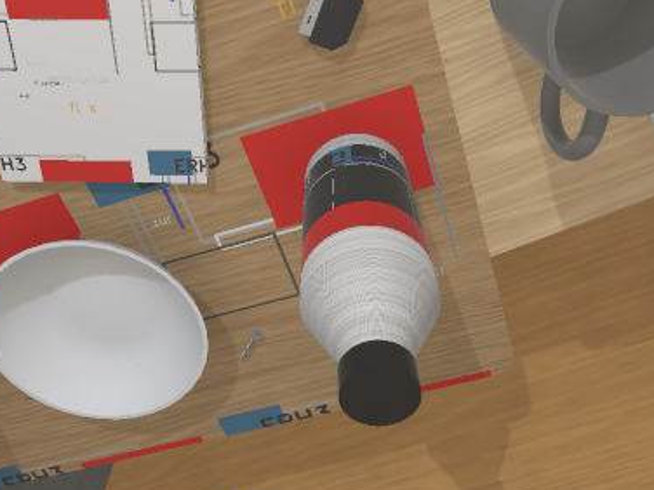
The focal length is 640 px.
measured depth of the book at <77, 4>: 12.1 in
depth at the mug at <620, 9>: 12.6 in
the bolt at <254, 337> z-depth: 17.0 in
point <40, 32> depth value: 12.4 in
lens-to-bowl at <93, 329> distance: 17.0 in
